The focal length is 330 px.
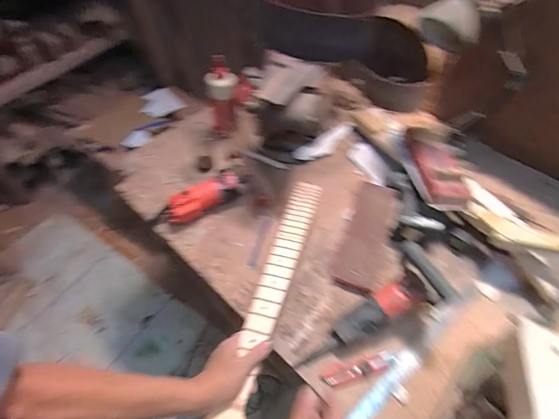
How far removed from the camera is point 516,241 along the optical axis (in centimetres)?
67.6

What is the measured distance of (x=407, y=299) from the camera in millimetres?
628

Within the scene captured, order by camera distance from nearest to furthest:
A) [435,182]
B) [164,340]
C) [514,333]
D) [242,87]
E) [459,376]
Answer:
[514,333]
[459,376]
[435,182]
[242,87]
[164,340]

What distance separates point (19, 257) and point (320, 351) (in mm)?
1443

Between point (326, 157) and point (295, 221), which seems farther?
point (326, 157)

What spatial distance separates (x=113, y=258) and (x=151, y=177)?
0.796m

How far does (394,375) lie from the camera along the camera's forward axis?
2.077 feet

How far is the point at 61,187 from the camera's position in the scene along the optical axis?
160.1 centimetres

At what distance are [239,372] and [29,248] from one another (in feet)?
4.706

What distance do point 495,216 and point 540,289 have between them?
0.565ft

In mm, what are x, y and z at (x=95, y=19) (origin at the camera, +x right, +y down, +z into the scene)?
(-826, -859, 1485)

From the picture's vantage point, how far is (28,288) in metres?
1.388

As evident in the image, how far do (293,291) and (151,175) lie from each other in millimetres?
492

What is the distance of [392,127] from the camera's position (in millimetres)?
953

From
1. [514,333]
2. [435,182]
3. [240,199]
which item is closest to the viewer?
[514,333]

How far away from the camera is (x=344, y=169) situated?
0.931m

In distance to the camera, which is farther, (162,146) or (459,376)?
(162,146)

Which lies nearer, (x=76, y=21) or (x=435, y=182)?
(x=435, y=182)

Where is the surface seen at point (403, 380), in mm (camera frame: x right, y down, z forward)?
(244, 333, 631)

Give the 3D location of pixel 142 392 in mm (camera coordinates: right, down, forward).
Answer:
(-177, 238, 428)

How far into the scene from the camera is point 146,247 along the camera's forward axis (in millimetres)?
1516

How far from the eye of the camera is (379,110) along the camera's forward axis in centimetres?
105.2

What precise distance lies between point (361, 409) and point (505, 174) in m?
0.761
